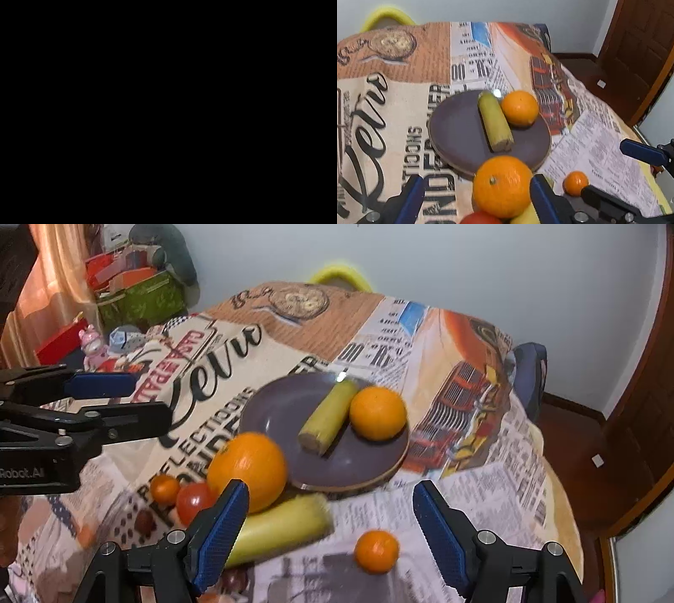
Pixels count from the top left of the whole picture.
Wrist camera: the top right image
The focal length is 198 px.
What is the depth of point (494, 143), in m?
0.270
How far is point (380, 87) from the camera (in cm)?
33.5
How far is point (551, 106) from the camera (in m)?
0.369
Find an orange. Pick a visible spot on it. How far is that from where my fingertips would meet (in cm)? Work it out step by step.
Where the fingertips would meet: pixel (477, 178), depth ≈ 13.1 cm
Orange: pixel (520, 107), depth ≈ 30.6 cm
Forward = object depth − fingertip depth = 30.6 − 13.1 = 17.5 cm
Right of the fingertips ≈ 6.6 cm
Down from the fingertips ≈ -6.5 cm
Distance = √(forward² + right² + down²) = √(17.5² + 6.6² + (-6.5)²) = 19.8 cm
